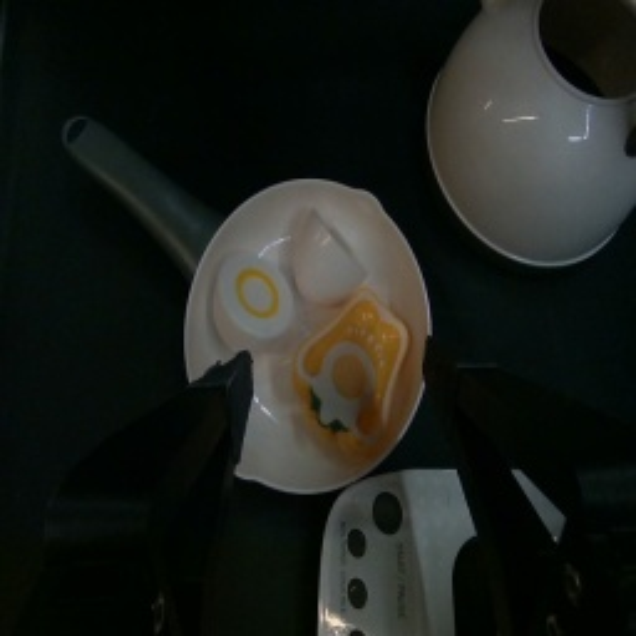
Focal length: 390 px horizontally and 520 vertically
In this image, the depth of the spot at pixel (x=93, y=433) is roughly 19.7 cm.
